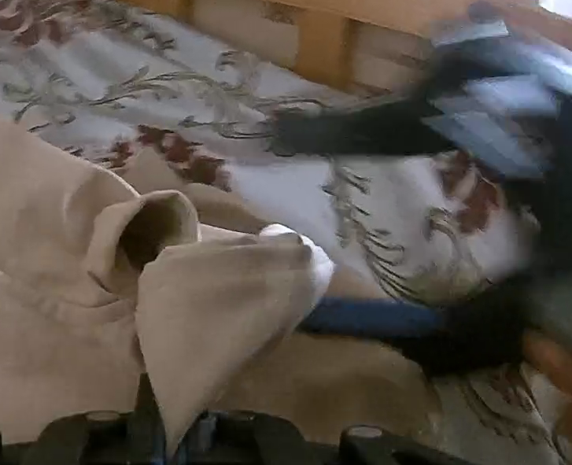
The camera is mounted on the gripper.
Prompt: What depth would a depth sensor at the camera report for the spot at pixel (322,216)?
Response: 14.5 inches

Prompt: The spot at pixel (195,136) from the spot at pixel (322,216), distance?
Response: 4.9 inches

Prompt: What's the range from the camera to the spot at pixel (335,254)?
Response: 13.9 inches

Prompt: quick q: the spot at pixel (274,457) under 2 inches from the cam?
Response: No

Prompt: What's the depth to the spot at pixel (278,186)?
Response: 14.8 inches

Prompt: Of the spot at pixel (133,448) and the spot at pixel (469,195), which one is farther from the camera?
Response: The spot at pixel (469,195)

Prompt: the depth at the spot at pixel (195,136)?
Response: 16.9 inches

